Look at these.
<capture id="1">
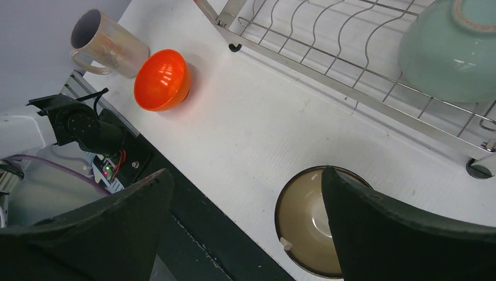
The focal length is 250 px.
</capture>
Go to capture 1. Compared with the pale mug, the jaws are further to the right in the image.
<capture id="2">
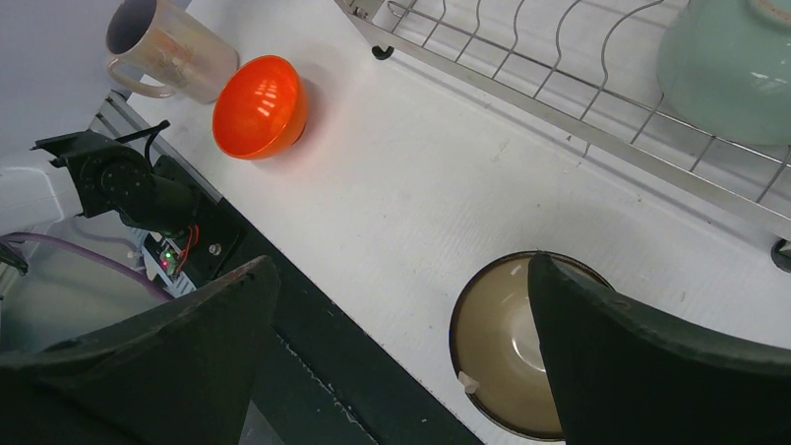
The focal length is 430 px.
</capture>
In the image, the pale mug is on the left.
